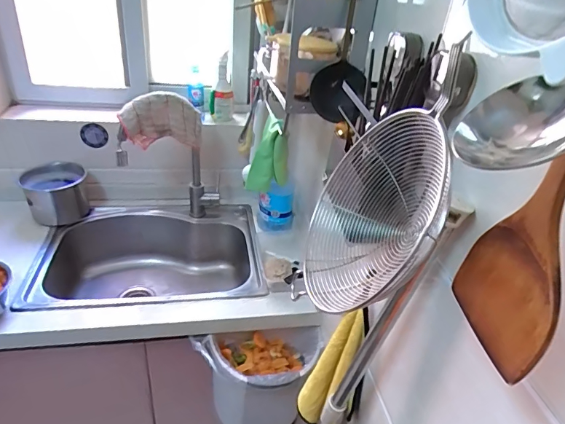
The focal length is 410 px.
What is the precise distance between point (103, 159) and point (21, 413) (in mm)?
714

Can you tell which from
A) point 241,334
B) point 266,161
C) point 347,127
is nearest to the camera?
point 347,127

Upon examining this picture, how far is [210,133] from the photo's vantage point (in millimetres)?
1234

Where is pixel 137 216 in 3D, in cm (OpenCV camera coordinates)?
(-45.5, 1.3, 127.2)

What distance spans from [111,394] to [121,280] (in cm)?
33.3

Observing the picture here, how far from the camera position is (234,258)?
129.5cm

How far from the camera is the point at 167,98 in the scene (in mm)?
1005

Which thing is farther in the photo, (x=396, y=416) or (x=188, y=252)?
(x=188, y=252)

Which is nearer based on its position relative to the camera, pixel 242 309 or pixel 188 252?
pixel 242 309

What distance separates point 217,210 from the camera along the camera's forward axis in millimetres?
1273

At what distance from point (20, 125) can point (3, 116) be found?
0.074 metres

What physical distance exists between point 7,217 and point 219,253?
62.4 centimetres

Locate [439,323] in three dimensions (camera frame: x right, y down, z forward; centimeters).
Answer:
(20.8, 14.8, 53.9)

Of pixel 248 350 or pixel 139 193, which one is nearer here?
pixel 248 350

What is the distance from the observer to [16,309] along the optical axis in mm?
888

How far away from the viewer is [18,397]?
1029mm

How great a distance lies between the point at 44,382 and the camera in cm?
102.5

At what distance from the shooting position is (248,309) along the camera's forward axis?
3.278 feet

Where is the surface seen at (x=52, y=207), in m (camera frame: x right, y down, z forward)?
(-0.663, -0.012, 1.170)

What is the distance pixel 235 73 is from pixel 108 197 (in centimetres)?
55.4

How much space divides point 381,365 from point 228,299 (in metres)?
0.454

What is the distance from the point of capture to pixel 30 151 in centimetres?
118.9

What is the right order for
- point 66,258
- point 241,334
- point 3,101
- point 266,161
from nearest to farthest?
point 266,161, point 241,334, point 3,101, point 66,258
